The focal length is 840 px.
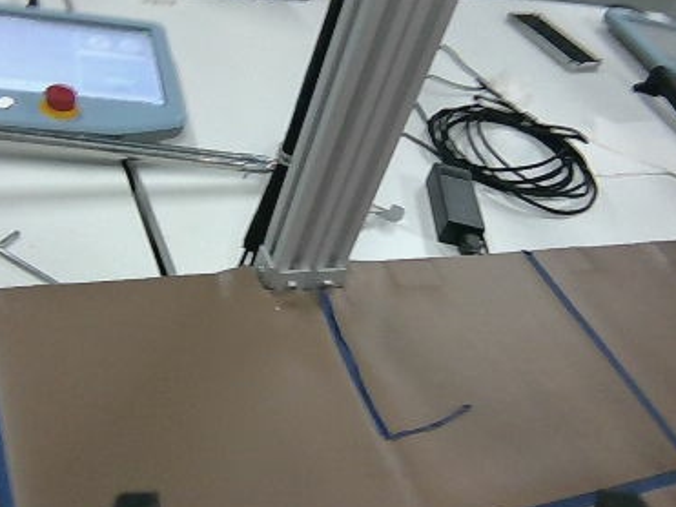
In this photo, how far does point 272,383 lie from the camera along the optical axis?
0.59m

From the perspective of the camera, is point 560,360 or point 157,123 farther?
point 157,123

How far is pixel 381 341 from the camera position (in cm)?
64.9

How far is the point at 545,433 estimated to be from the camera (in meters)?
0.64

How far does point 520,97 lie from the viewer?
47.26 inches

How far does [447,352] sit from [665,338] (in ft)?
0.77

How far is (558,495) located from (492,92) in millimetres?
716

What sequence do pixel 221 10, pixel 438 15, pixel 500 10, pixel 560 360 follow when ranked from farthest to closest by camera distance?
pixel 500 10 > pixel 221 10 > pixel 560 360 > pixel 438 15

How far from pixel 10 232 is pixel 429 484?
0.40 m

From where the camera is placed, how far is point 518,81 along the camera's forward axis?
1243mm

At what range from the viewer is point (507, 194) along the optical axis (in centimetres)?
100.5

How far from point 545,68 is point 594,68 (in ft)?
0.35

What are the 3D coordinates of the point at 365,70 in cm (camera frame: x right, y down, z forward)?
(1.7, -11.3, 51.5)

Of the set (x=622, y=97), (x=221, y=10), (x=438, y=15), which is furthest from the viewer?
(x=622, y=97)

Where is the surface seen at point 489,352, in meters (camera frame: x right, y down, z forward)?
(0.120, 0.079, 0.680)

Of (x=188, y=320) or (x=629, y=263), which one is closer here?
(x=188, y=320)

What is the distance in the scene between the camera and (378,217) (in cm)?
88.9

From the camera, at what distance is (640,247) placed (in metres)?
0.87

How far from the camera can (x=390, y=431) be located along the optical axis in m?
0.59

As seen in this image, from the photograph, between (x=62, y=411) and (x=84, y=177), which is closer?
(x=62, y=411)

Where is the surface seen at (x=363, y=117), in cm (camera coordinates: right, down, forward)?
(1.6, -8.8, 54.3)

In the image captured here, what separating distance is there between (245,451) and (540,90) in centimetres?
87.3

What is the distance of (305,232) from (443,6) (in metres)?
0.19
